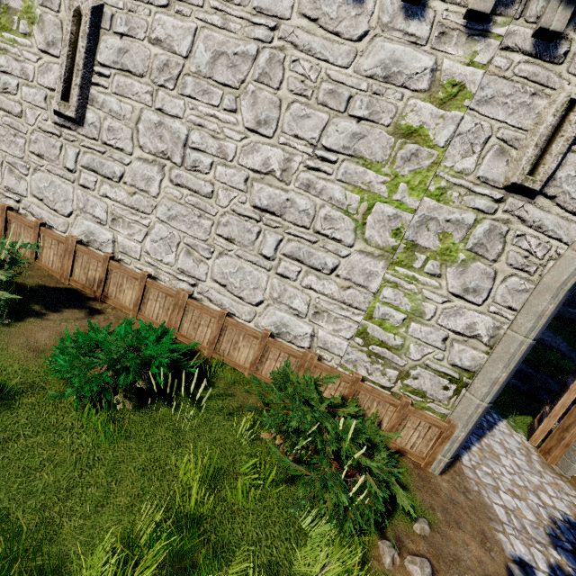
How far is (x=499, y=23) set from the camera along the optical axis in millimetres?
4312

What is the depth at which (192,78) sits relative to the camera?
5.52 m

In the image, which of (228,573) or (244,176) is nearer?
(228,573)

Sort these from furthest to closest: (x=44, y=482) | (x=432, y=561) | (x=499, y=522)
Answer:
(x=499, y=522) > (x=432, y=561) > (x=44, y=482)

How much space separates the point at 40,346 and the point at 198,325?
2648 mm

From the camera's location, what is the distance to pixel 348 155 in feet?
16.8

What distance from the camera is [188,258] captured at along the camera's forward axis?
626cm

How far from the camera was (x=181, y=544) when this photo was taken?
9.41ft

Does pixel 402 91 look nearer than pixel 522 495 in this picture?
Yes

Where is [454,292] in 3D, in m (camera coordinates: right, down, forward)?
(2.95, 0.09, 5.12)

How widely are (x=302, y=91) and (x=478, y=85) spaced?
9.18ft

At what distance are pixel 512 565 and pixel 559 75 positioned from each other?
739cm

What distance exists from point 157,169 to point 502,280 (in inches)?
271

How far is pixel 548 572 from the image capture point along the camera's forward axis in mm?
4516

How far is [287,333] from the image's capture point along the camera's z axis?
6051 millimetres

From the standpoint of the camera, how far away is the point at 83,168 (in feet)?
21.1

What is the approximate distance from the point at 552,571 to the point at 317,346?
199 inches

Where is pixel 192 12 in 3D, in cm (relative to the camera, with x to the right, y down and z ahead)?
(-176, -506, 529)

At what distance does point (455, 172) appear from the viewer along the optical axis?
4770 mm

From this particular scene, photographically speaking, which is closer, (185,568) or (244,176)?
(185,568)

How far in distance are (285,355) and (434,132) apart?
4.83 metres

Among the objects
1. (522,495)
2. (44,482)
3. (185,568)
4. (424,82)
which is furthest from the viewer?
(522,495)

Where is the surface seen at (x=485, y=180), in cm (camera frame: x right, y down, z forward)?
(322, -175, 470)
